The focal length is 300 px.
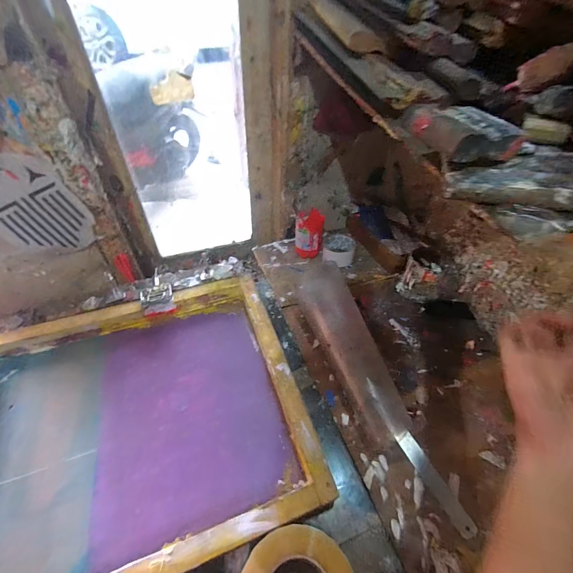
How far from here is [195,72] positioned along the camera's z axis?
1.759 meters

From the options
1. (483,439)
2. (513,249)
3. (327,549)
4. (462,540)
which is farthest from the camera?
(513,249)

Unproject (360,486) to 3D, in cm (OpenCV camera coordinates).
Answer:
(11.3, 30.5, 46.2)

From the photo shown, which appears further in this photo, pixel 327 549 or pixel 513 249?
pixel 513 249

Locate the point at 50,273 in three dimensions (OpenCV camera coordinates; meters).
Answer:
(-0.551, -0.030, 0.709)

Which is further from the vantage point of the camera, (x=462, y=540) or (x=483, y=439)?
(x=483, y=439)

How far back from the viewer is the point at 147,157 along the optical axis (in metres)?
1.817

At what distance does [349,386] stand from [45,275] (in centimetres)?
71.8

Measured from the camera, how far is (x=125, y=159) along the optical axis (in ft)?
2.235

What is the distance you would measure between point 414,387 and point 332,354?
0.166 m

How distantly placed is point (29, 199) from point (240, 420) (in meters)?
0.570

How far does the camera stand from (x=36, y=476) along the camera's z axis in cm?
45.3

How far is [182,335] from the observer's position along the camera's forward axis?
628mm

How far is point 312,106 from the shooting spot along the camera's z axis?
65.8 cm

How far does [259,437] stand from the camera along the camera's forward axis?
506 mm

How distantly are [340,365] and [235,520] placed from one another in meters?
0.273

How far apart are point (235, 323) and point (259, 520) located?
0.350 metres

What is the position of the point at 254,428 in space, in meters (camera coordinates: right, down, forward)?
(-0.054, 0.241, 0.515)

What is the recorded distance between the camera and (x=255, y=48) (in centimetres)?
60.8

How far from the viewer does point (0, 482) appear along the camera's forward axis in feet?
1.468

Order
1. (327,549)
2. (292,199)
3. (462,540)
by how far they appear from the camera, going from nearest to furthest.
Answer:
(327,549) → (462,540) → (292,199)

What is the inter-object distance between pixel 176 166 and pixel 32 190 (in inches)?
62.75

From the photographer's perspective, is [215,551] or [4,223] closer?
[215,551]
